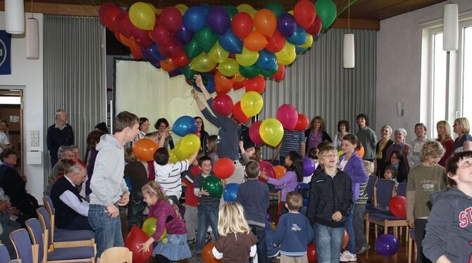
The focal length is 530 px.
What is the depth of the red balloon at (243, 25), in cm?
562.5
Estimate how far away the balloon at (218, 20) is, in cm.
565.6
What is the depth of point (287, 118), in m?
6.52
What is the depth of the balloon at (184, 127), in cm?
612.9
